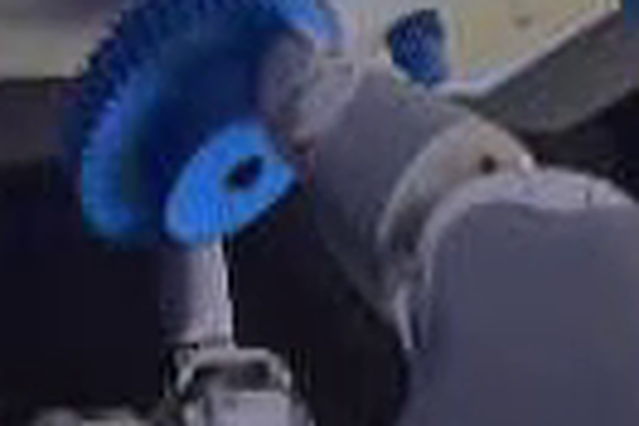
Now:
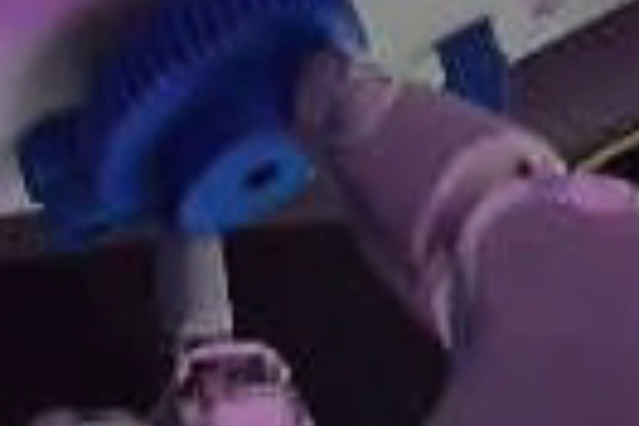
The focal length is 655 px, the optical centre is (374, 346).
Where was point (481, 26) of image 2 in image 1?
out of view
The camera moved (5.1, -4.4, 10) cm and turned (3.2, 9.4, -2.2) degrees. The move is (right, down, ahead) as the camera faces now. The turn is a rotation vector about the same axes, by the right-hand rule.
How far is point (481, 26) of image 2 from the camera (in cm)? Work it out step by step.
In image 1: out of view, so can't triangulate
Depth by eye ≈ 19.0 cm
